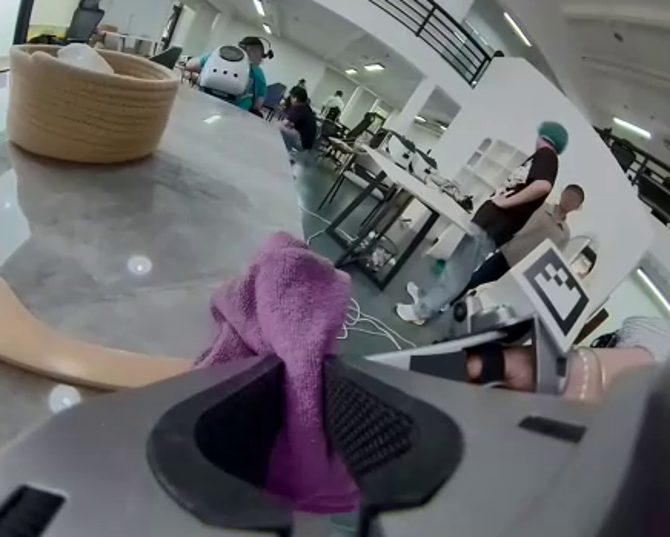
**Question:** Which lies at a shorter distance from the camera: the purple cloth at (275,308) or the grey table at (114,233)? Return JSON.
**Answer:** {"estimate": "purple cloth"}

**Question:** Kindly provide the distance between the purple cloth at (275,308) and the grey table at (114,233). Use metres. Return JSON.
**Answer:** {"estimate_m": 0.14}

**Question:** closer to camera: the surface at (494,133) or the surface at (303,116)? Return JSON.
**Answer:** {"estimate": "surface at (303,116)"}

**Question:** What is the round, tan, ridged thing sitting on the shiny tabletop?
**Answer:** It is a round basket or bowl with a white object inside.

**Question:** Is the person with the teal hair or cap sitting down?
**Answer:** No, they are standing.

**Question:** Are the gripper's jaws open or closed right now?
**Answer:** The gripper is closed on what it is holding.

